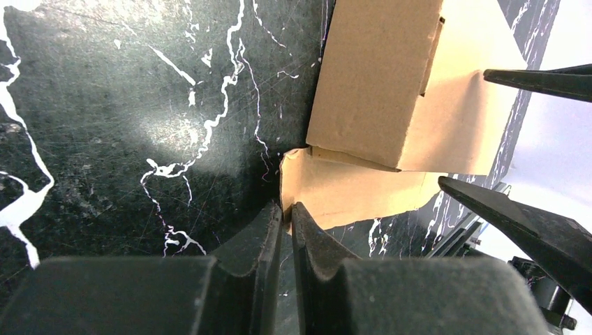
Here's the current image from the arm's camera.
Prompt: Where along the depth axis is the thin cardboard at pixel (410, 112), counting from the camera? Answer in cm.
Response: 11.6cm

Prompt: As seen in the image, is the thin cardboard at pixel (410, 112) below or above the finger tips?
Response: Above

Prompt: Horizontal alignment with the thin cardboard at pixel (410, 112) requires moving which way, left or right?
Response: Right

